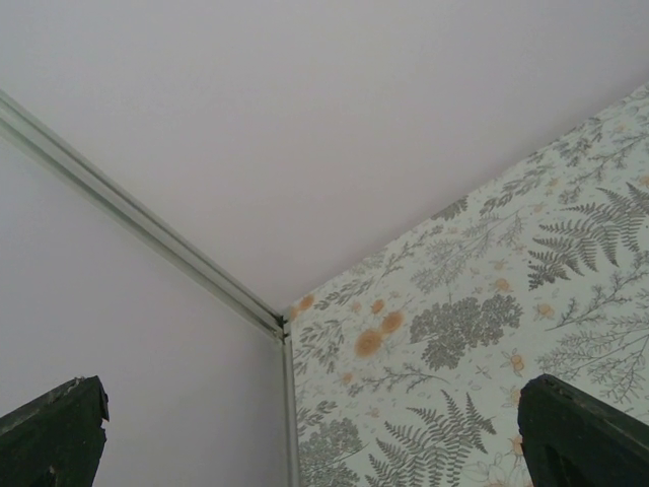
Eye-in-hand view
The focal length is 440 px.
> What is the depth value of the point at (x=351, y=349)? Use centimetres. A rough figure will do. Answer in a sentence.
The distance between the camera and the point at (x=351, y=349) comes out to 58 centimetres.
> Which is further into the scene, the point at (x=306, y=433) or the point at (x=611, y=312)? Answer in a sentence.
From the camera's viewpoint, the farther of the point at (x=306, y=433) and the point at (x=611, y=312) is the point at (x=306, y=433).
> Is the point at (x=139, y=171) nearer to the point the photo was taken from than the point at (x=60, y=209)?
no
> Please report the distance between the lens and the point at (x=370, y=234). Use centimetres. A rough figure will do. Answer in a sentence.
The point at (x=370, y=234) sits 67 centimetres from the camera.
